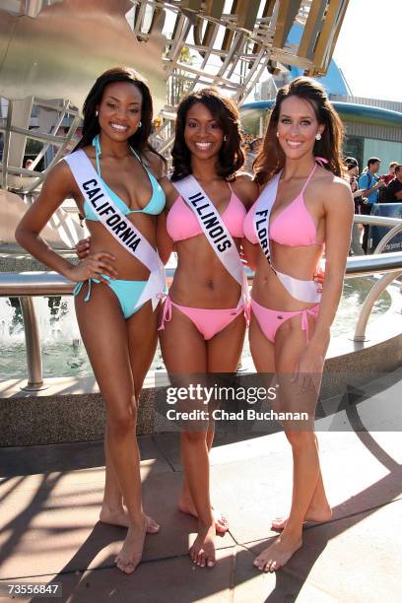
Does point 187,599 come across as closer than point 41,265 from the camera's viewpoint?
Yes

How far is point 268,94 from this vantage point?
3120 centimetres

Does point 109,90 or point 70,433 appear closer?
point 109,90

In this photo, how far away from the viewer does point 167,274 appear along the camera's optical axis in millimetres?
3023

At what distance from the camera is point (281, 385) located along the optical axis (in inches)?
98.2

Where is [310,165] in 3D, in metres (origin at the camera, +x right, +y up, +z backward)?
(0.42, 0.52, -2.50)

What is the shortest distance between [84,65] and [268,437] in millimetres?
2774

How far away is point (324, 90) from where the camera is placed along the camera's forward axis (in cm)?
249

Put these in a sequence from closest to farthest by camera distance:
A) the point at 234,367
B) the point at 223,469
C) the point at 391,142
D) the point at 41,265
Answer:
the point at 234,367, the point at 223,469, the point at 41,265, the point at 391,142

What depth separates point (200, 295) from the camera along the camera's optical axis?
257cm

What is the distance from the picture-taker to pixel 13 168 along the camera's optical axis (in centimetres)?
574

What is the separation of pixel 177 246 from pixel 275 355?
58 centimetres

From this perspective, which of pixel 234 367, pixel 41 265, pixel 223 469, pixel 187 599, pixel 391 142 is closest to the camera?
pixel 187 599

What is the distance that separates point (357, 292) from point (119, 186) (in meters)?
5.26

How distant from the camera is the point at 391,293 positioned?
19.3 feet

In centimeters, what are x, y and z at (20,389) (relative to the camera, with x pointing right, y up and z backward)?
(-97, -47, -349)

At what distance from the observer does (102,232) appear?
2525 millimetres

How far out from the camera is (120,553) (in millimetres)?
2459

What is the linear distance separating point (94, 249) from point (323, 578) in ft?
4.88

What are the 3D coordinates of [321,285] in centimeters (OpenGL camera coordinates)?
(47, 6, -256)

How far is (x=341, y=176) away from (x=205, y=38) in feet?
13.0

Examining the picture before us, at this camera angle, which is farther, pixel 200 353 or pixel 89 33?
pixel 89 33

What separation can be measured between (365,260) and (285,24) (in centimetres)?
298
